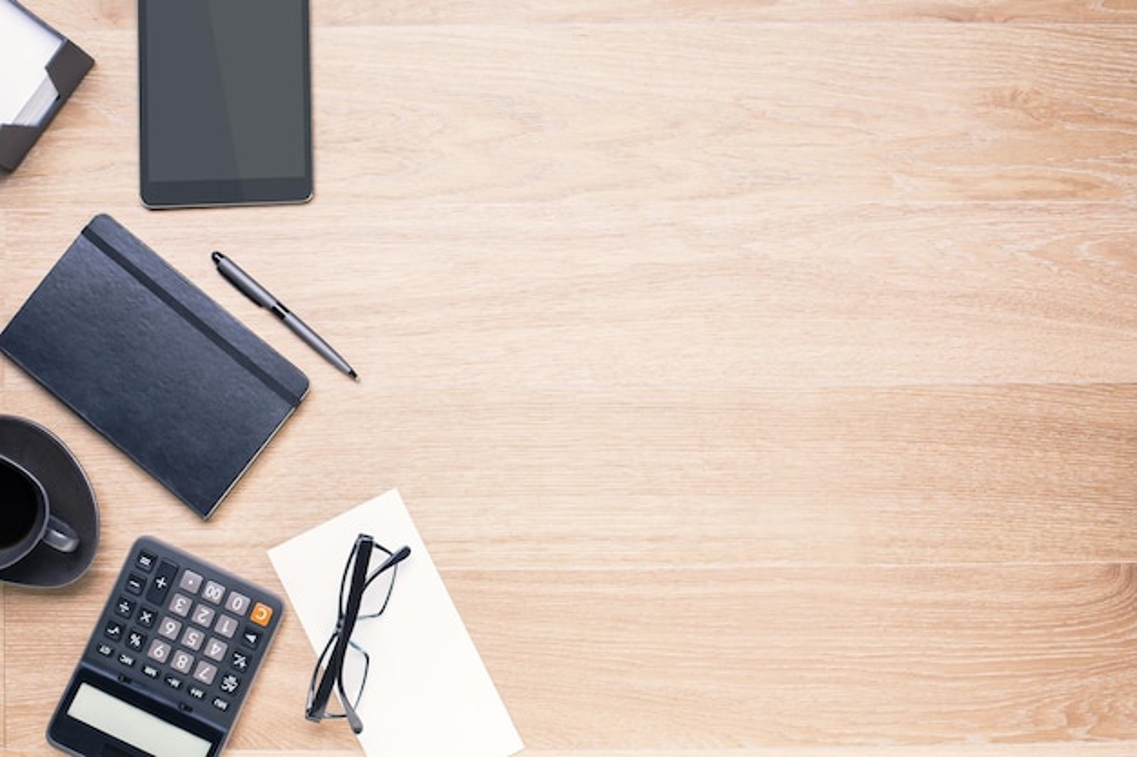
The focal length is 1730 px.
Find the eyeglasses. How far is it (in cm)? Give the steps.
Pixel: (340, 645)
Edges: (326, 719), (376, 543)
Apparent size = √((376 - 326)² + (719 - 543)²) = 183 px
Physical size ≈ 13.6 cm
Distance = focal length · physical size / apparent size = 1730 · 13.6 / 183 = 128.6 cm
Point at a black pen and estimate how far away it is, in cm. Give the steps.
Pixel: (278, 311)
Edges: (213, 255), (358, 376)
Apparent size = √((358 - 213)² + (376 - 255)²) = 189 px
Physical size ≈ 14.1 cm
Distance = focal length · physical size / apparent size = 1730 · 14.1 / 189 = 129.1 cm
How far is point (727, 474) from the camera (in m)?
1.31
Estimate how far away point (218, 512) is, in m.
1.29
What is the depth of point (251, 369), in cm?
129.1
